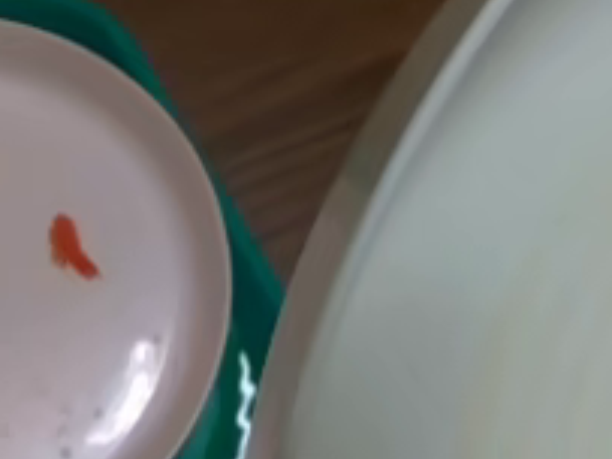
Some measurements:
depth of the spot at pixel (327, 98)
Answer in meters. 0.369 meters
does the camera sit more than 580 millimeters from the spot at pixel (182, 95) No
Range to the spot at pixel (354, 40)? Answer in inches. 15.0 inches
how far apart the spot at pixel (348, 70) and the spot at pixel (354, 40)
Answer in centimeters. 1.4 centimeters
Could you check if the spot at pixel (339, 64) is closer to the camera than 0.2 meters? No
